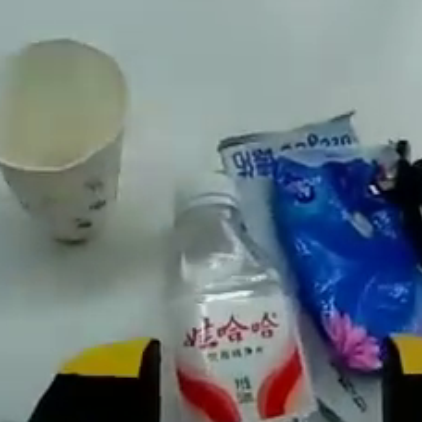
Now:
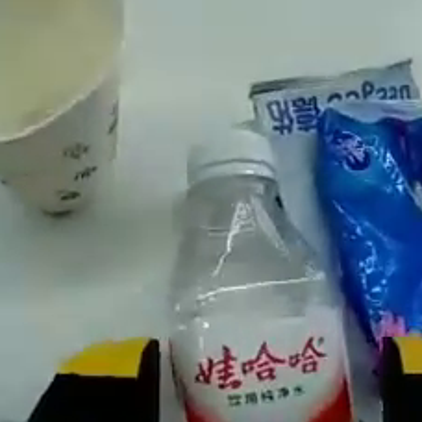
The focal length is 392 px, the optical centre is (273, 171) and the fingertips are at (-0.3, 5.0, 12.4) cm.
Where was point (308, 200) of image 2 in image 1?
[267, 228]
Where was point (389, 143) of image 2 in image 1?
[331, 181]
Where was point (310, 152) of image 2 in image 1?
[267, 192]
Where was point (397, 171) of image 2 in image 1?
[339, 202]
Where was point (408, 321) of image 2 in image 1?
[352, 317]
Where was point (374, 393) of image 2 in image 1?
[337, 384]
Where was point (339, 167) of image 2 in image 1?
[291, 202]
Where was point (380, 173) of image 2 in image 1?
[324, 204]
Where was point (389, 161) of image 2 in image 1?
[332, 195]
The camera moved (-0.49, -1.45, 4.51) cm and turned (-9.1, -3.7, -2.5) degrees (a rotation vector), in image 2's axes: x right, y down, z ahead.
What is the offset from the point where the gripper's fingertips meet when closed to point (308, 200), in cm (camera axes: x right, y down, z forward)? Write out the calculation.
Match in image 1: (267, 228)
Lens distortion: small
Corrected for the turn = (267, 228) rotated by (9.1, 3.7, 2.5) degrees = (291, 166)
Disparity in y = 166 - 200 = -34 px
Pixels from centre = 166 - 171 = -5 px
Depth = (focal length * move down - pixels from centre * move ahead) / disparity = (392 * (-1.45) - (-5) * 4.51) / (-34) = (-568.4 - (-22.55)) / (-34) = -545.85 / (-34) = 16.1 cm
Right of the camera = (x - centre x) * depth / focal length = (308 - 273) * 16.1 / 392 = 1.4 cm
Down from the camera = (y - centre y) * depth / focal length = (200 - 171) * 16.1 / 392 = 1.2 cm
Offset = (right, down, depth) - fingertips = (1.4, 1.2, 16.1) - (-0.3, 5.0, 12.4) = (1.7, -3.8, 3.7) cm
Would closing now pinch that exact spot? no
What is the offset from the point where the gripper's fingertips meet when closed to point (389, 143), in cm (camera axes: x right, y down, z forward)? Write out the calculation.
Match in image 1: (331, 181)
Lens distortion: too large to triangulate
Estimated depth: about 17.2 cm
Right of the camera: about 5.3 cm
Down from the camera: about -1.3 cm
Offset = (right, down, depth) - fingertips = (5.3, -1.3, 17.2) - (-0.3, 5.0, 12.4) = (5.6, -6.3, 4.8) cm
Would closing now pinch that exact spot? no
